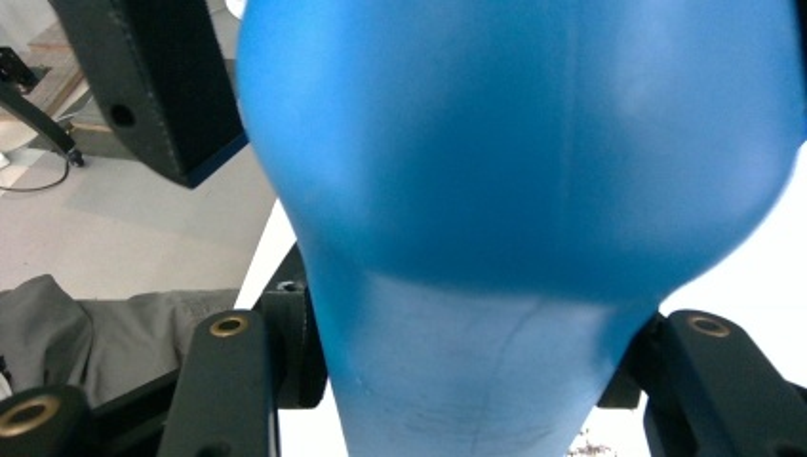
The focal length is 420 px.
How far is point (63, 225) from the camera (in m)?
1.202
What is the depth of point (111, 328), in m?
0.387
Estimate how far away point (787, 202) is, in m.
0.342
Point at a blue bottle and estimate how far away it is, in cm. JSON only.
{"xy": [528, 153], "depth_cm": 3.9}
